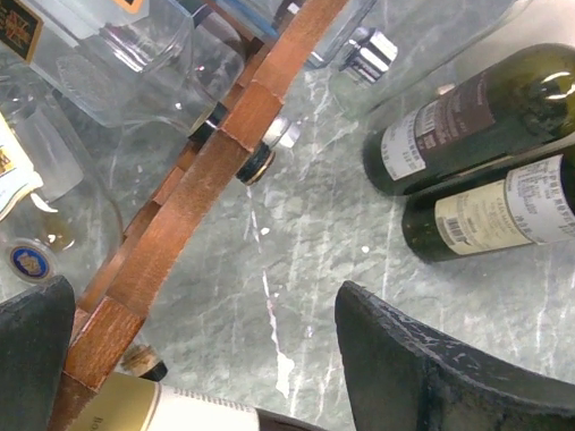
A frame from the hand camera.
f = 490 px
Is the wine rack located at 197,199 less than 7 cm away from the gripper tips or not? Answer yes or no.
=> yes
